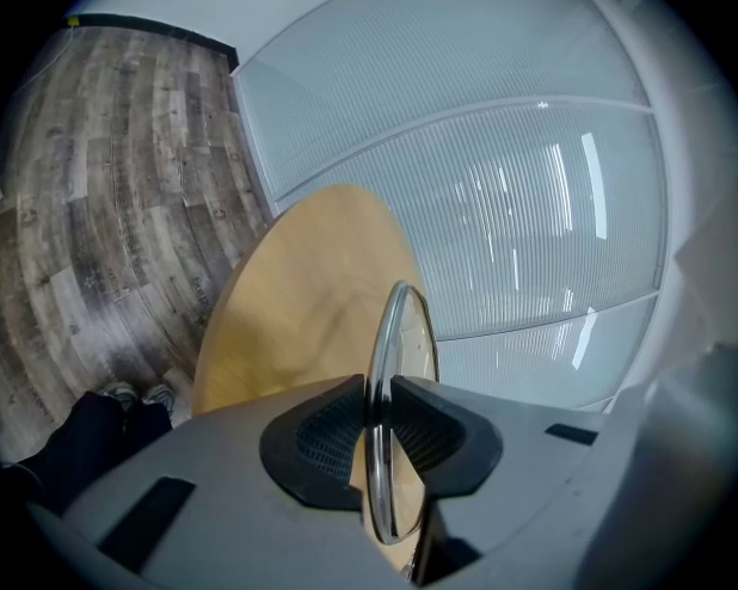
By my estimate, point (373, 265) is 30.9 centimeters from the camera.
Of point (215, 314) and point (320, 351), the one sitting further away is point (320, 351).
The straight-line distance between point (227, 207) and point (486, 368) is 166.3 centimeters.
In camera coordinates, point (456, 174) has a depth of 62.0 centimeters.
Comparing point (387, 238) with point (227, 207), the nearer to the camera is point (387, 238).
The distance from the camera to point (486, 368) is 94.1 centimeters.
The straight-line distance between point (373, 265) and point (387, 238) is 15.2 centimeters.
